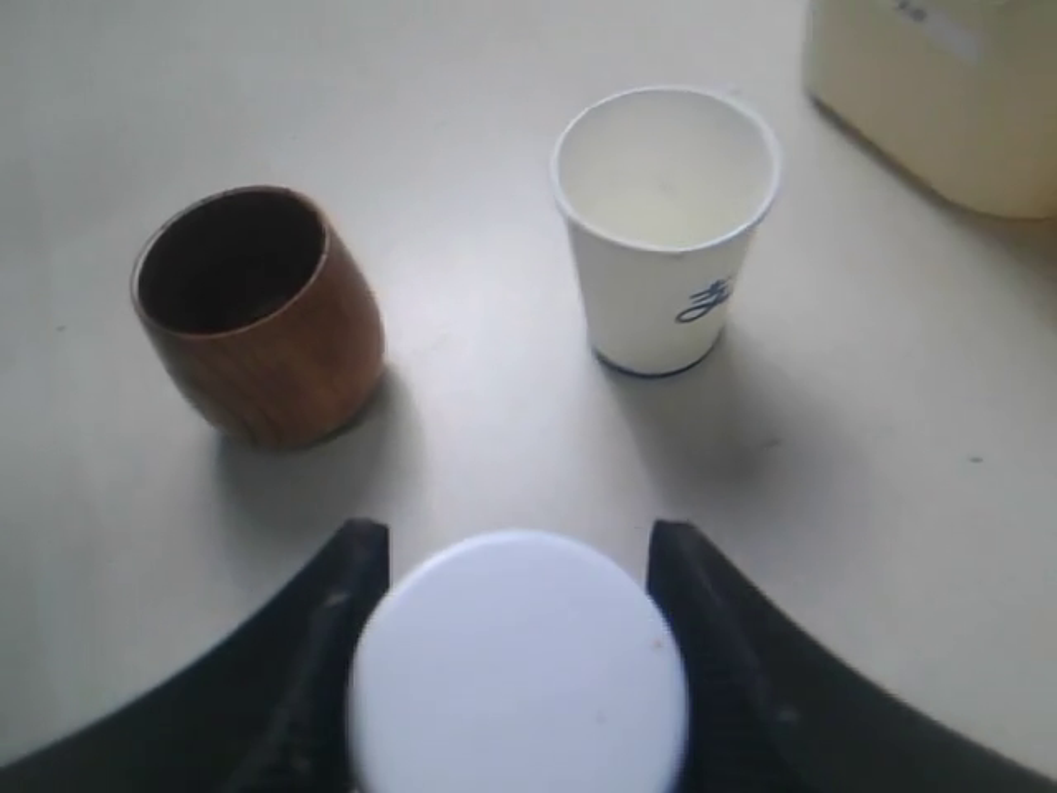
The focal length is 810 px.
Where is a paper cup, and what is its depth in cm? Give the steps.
Pixel: (666, 174)
Opposite edges: (594, 348), (698, 90)
Size in pixels = sqrt((698 - 594)^2 + (348 - 90)^2) = 278 px
Actual size ≈ 9.9 cm
Depth = focal length * actual size / size in pixels = 810 * 9.9 / 278 = 28.8 cm
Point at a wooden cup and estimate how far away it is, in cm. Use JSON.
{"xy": [255, 304], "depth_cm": 32.2}
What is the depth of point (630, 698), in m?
0.075
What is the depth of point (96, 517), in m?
0.311
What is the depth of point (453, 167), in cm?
40.0
